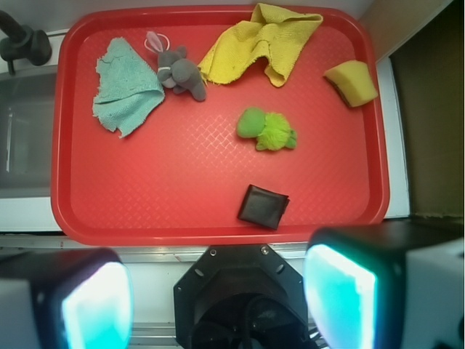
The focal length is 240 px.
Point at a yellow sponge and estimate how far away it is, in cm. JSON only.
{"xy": [350, 81], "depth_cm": 27.7}
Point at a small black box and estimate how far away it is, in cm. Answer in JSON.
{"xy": [263, 207], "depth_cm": 27.1}
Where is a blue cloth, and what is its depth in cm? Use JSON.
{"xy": [125, 87], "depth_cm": 29.8}
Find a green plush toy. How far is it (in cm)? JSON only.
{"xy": [268, 131], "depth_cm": 26.8}
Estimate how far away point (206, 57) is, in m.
0.30
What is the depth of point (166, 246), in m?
0.29
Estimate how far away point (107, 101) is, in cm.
29.8
